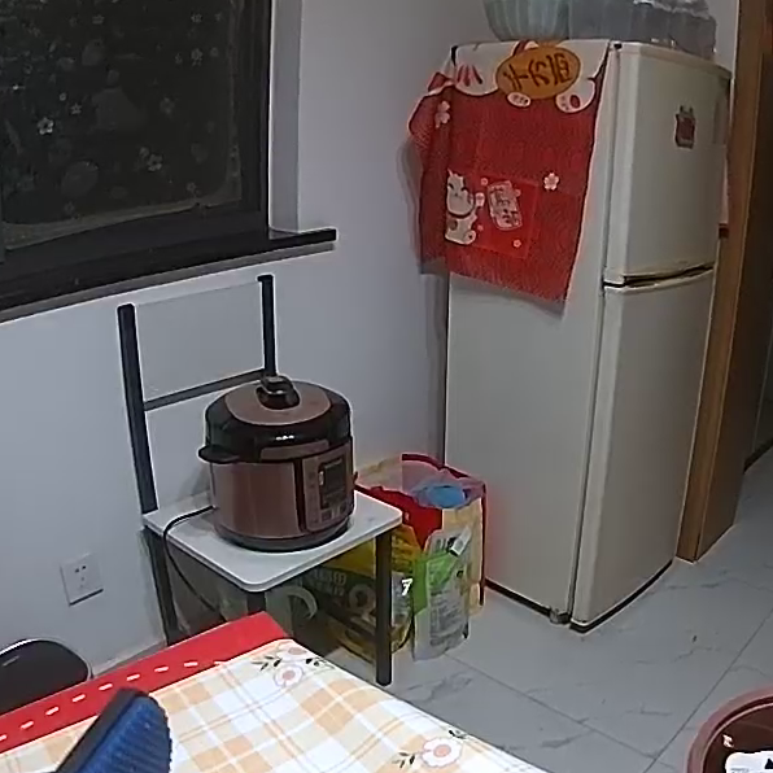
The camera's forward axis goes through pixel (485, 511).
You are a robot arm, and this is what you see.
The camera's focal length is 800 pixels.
**Compute the position of the pressure cooker relative to the camera in inches. Axis convention: x right, y down, z forward.**
-14.2, -2.1, 52.2

